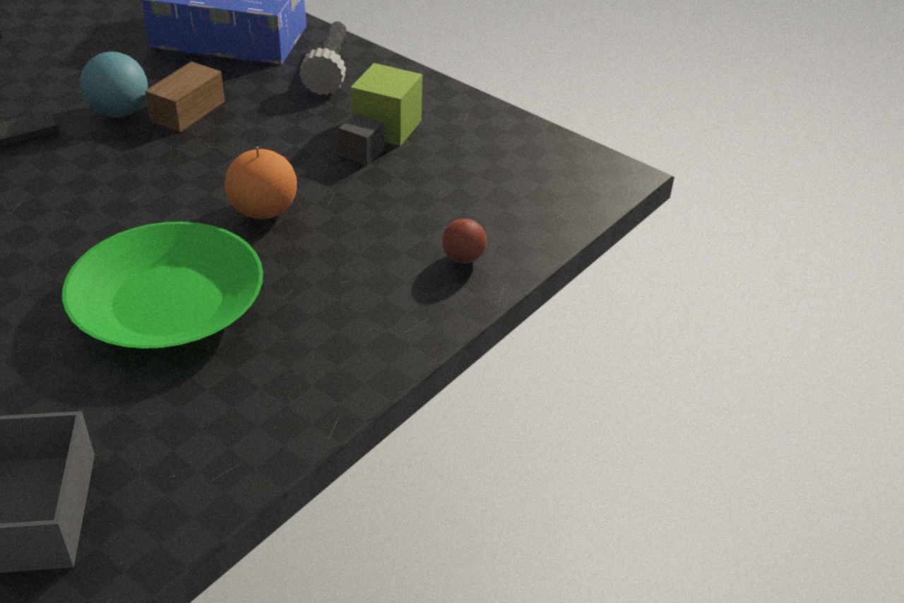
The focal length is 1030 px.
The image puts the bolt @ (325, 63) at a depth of 111.2 centimetres.
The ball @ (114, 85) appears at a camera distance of 104.1 centimetres.
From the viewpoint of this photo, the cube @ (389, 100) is 103.7 centimetres away.
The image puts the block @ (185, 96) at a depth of 105.8 centimetres.
